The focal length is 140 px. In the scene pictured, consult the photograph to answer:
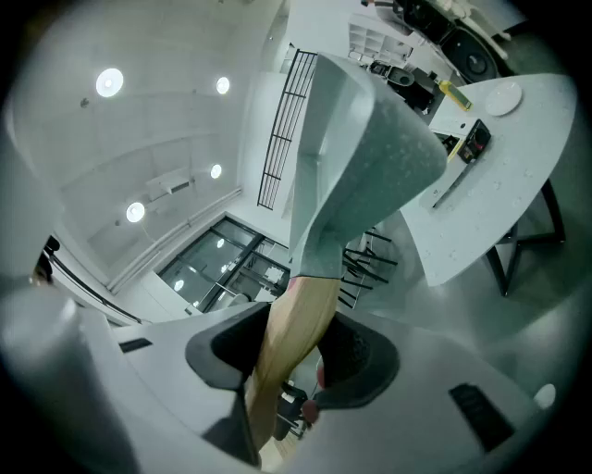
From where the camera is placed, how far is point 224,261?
436.5 centimetres

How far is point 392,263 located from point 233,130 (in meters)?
6.31

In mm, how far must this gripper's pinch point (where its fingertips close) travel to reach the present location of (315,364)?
2555

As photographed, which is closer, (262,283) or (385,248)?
(385,248)

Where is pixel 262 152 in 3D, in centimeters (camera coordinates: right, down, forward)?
(-124.8, -318.6, 482.0)

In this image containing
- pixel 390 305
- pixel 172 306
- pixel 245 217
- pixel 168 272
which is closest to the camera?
pixel 390 305

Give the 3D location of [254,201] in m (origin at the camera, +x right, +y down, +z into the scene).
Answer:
(-1.887, -1.620, 6.356)

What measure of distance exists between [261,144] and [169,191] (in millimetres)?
3505

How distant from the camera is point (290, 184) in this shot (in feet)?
16.95

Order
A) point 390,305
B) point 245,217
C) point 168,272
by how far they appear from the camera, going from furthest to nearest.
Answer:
point 245,217, point 168,272, point 390,305

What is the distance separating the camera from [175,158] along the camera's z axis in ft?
11.16

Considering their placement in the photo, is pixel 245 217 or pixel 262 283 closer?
pixel 262 283

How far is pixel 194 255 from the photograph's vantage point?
416.3cm

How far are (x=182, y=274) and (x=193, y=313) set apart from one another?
1423 mm

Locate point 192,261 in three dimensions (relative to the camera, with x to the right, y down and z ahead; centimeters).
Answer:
(-335.9, 84.7, 398.9)

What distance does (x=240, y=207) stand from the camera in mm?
5931

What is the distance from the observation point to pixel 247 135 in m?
4.59

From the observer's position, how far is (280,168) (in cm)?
500.5

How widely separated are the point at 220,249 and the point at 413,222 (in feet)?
17.25

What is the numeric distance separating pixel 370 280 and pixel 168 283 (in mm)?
5054

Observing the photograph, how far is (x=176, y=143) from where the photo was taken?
3.15 meters

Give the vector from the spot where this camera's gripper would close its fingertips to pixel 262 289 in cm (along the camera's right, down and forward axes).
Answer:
(-99.5, 158.6, 397.7)

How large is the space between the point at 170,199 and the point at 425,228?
5714 millimetres

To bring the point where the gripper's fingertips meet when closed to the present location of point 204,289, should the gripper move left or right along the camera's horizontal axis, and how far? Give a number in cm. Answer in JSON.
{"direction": "left", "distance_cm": 261.3}

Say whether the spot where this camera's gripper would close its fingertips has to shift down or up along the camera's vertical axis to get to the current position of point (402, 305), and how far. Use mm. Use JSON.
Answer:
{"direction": "down", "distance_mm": 601}

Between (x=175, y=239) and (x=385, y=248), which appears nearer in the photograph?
(x=385, y=248)

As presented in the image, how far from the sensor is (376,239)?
6.917ft
